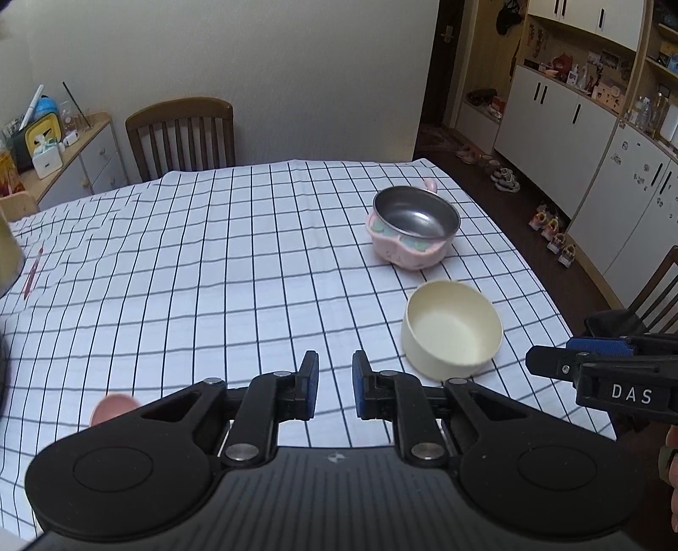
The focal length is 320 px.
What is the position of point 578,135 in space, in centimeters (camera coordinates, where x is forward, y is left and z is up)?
(137.7, -151.2, 91.7)

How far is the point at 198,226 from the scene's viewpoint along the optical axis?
47.0 cm

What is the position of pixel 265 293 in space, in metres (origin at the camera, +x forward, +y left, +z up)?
(0.389, 0.086, -0.014)

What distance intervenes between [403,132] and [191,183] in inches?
40.00

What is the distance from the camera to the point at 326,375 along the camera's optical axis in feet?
1.056

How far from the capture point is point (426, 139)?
257.3cm

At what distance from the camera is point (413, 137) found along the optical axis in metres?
1.274

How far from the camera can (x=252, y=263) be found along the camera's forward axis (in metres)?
0.422

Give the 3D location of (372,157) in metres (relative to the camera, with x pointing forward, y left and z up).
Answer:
(1.319, -0.164, 0.553)

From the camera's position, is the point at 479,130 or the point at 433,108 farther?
the point at 433,108

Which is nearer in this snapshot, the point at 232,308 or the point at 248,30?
the point at 232,308

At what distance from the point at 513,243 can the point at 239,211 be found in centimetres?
169.6

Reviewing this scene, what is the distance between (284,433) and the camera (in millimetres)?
277

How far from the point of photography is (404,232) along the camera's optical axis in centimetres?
37.2

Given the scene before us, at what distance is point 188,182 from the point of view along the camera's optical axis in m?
0.557

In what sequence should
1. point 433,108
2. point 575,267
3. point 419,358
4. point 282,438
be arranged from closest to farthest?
point 282,438 → point 419,358 → point 575,267 → point 433,108

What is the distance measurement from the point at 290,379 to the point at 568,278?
1974 millimetres

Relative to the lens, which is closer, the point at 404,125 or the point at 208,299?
the point at 208,299

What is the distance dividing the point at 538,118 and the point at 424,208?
2036mm

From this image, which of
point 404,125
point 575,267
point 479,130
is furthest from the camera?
point 479,130

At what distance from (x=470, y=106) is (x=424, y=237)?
2.769 m

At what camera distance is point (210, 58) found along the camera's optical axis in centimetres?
84.1

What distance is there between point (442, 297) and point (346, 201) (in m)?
0.258
